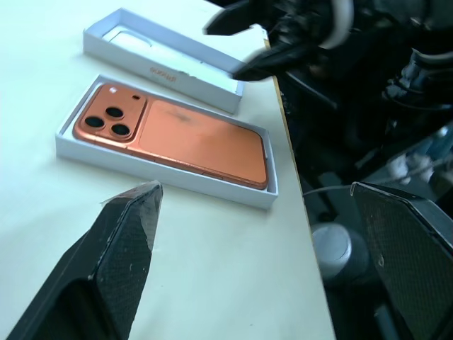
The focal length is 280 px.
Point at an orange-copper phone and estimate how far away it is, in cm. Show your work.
Position in the image: (126, 120)
Endpoints: (85, 107), (265, 164)
Size in pixels = √((265 - 85)² + (164 - 107)²) = 189 px
Physical size ≈ 16.0 cm
Distance = focal length · physical size / size in pixels = 280 · 16.0 / 189 = 23.7 cm
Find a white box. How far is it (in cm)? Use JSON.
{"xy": [71, 148], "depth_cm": 19.5}
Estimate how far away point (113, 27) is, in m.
0.354
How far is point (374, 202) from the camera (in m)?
0.088
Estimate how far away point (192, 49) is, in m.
0.389
